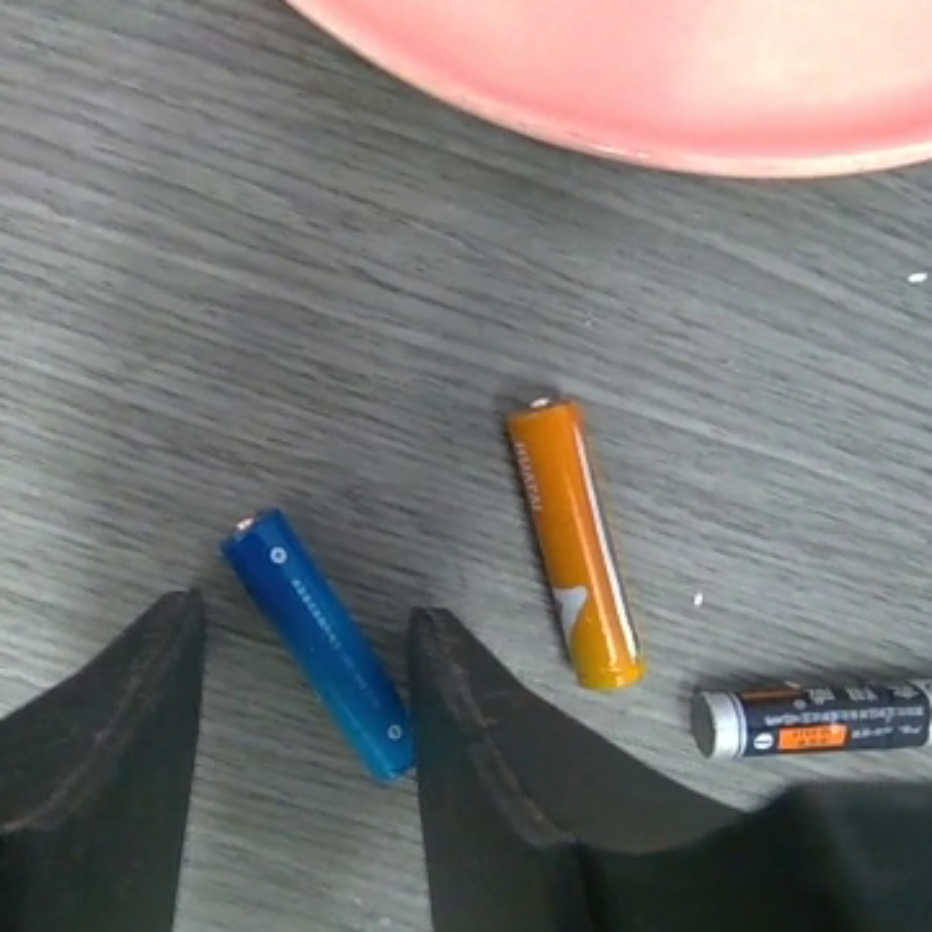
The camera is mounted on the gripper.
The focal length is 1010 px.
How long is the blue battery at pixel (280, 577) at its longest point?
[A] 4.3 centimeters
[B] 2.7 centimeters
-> A
